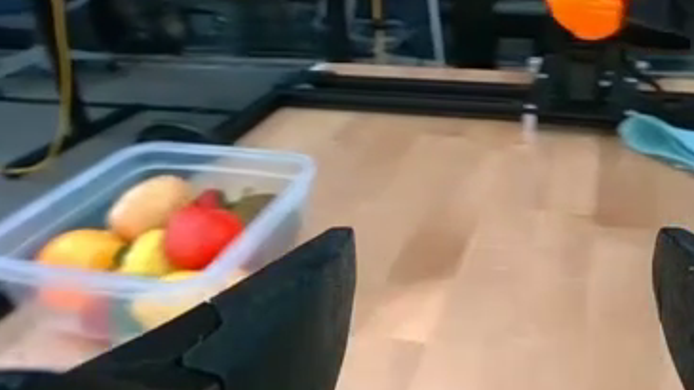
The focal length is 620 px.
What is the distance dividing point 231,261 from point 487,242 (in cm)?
20.0

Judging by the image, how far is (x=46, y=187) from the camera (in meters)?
2.57

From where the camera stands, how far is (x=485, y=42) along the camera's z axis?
0.97 m

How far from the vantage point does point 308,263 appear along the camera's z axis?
92 mm

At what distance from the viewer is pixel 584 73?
62.7cm

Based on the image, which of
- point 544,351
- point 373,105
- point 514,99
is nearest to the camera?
point 544,351

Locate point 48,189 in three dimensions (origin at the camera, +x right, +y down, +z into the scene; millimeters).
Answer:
(-1108, -29, 2547)

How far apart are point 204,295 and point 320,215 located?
0.602ft

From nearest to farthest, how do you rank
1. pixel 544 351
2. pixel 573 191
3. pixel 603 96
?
pixel 544 351
pixel 573 191
pixel 603 96

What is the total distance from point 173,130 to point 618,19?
1.624ft

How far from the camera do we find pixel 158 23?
3.90 meters

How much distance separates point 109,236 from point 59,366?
8.5 centimetres

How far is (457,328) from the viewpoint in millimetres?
392

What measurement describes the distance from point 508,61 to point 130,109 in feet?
8.48

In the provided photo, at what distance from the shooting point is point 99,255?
17.10 inches

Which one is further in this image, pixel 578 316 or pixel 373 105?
pixel 373 105

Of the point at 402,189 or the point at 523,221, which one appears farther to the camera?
the point at 402,189

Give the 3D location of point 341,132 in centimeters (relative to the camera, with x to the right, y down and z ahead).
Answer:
(-0.4, -7.0, 69.2)

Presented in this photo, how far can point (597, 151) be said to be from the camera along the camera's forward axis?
58.3 centimetres

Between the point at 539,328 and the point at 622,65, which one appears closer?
the point at 539,328

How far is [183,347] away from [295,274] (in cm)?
2.2

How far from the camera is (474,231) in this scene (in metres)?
0.49

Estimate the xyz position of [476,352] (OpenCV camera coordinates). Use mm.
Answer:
(79, 95, 371)
